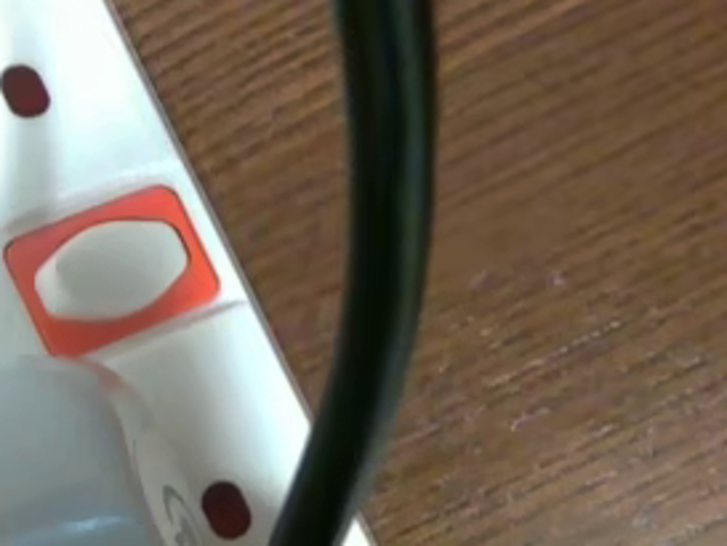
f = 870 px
<question>closer to camera: pixel 611,376 or pixel 177,416?</question>
<answer>pixel 177,416</answer>
<question>Find the distance between pixel 286,25 and the camera. Answer in cm.</question>
<answer>13.1</answer>
<question>Pixel 94,86 is less than 20 centimetres from camera, true? True or false?</question>
<answer>True</answer>
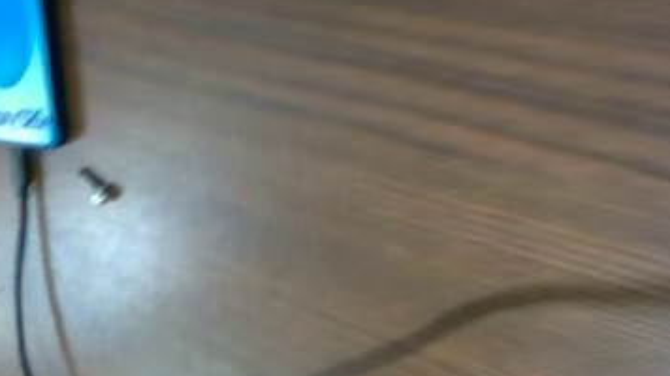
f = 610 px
<question>closer to camera: pixel 646,228 or pixel 127,344?</question>
<answer>pixel 646,228</answer>
<question>Find the distance between pixel 151,339 and the camera. Answer in cm.</question>
<answer>27.1</answer>
<question>Pixel 298,102 is less than 45 centimetres from camera, true? True or false?</question>
<answer>True</answer>
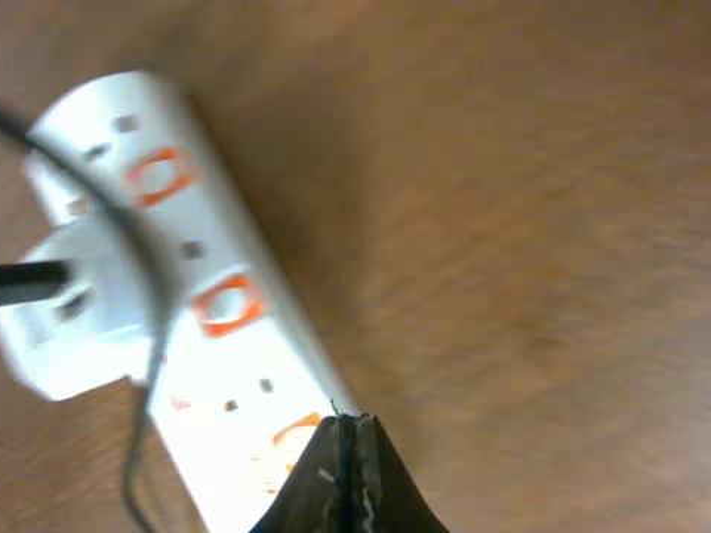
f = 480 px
<question>closer to camera: pixel 659,114 or pixel 30,224?</question>
<answer>pixel 659,114</answer>
<question>Find the distance between pixel 374,202 and the camera. Answer in cm.</question>
<answer>17.0</answer>
<question>Pixel 575,273 is less than 30 centimetres from camera, true? True or false?</question>
<answer>True</answer>
